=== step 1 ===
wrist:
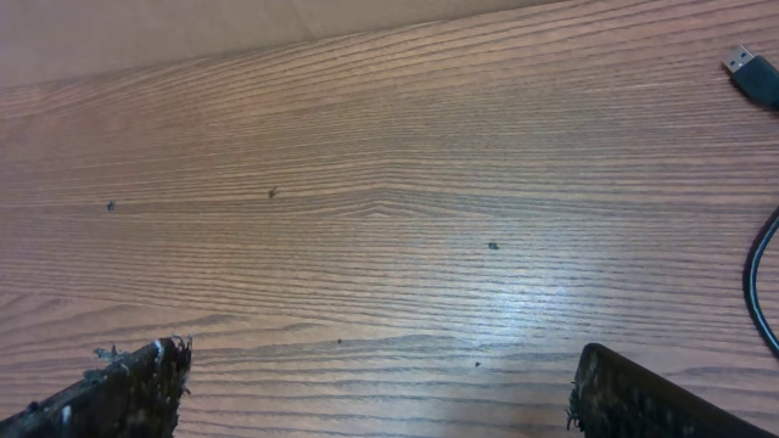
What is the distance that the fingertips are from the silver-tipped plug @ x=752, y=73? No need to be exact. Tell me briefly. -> My estimate: 294 millimeters.
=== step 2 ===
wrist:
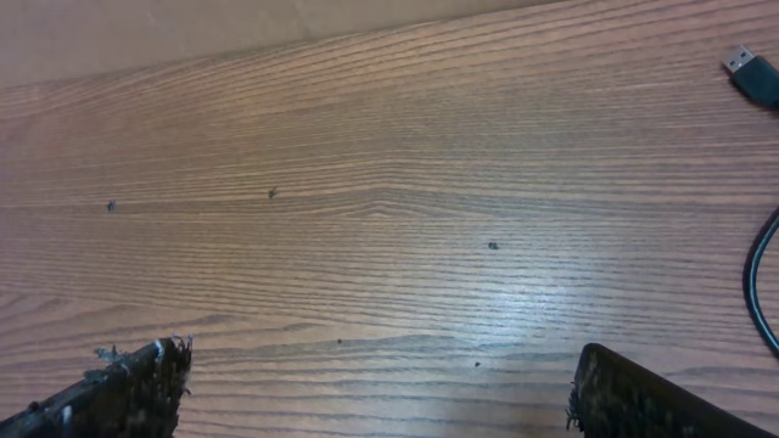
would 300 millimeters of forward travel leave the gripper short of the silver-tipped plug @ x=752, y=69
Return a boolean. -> false
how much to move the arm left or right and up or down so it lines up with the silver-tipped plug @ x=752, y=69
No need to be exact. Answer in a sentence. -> Jog 223 millimeters to the right and 54 millimeters up.
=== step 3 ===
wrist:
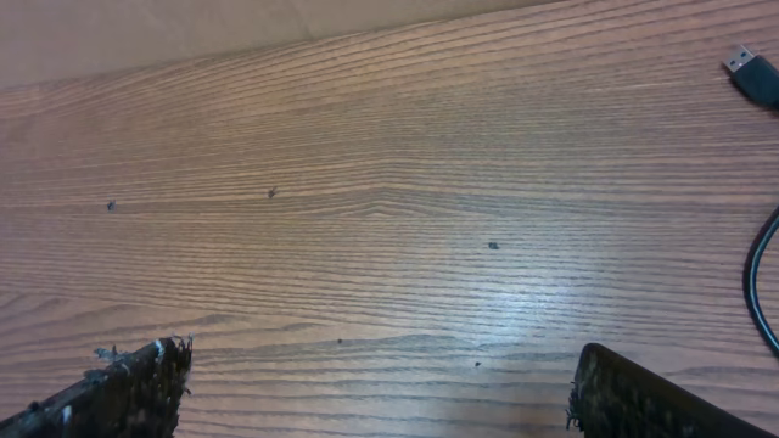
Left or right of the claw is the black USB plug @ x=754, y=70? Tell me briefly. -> The black USB plug @ x=754, y=70? right.
